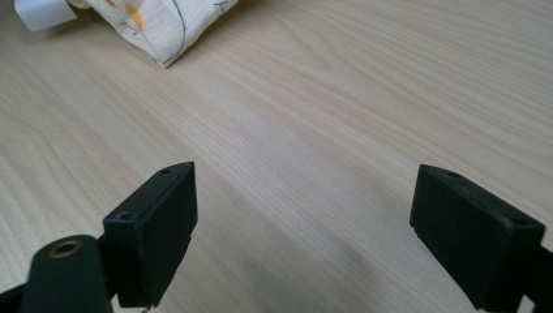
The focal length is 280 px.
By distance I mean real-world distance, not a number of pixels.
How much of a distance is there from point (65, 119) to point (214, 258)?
4.76 inches

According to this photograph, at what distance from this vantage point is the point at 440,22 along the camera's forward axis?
22.2 centimetres

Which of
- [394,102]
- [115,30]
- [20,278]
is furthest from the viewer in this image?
[115,30]

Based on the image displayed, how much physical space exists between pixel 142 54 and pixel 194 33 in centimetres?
3.9

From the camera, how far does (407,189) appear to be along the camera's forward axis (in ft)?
0.466

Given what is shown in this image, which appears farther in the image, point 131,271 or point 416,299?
point 416,299

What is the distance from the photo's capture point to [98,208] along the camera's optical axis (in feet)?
0.436

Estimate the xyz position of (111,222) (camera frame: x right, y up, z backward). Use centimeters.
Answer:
(-3.6, -1.5, -6.2)

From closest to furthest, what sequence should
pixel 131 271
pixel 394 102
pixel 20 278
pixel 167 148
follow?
pixel 131 271 < pixel 20 278 < pixel 167 148 < pixel 394 102

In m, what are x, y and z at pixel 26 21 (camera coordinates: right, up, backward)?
(-0.162, 0.088, -0.184)

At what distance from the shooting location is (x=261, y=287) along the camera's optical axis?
0.117m

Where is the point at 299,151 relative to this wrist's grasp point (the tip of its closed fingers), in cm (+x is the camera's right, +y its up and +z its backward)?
(0.4, 0.9, -4.0)

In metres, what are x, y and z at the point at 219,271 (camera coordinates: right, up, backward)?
(-0.024, -0.049, -0.119)

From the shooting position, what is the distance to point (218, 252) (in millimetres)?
123

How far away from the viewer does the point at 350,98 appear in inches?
6.89

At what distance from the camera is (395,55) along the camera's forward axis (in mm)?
199

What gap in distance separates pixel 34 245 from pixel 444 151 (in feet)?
0.671

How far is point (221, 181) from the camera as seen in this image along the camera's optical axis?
14.2 cm

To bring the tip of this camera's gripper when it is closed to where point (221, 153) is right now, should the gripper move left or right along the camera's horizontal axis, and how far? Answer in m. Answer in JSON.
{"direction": "left", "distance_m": 0.038}

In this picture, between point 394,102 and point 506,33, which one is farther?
point 506,33

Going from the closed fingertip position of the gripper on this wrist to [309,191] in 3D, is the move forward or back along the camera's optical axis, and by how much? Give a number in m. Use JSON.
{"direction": "forward", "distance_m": 0.028}

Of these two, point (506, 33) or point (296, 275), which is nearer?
point (296, 275)

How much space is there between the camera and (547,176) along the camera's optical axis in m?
0.148

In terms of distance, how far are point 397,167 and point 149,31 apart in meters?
0.170

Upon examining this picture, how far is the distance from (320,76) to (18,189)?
0.175 meters

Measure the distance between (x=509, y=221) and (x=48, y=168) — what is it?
186 mm

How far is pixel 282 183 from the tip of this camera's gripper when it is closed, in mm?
31
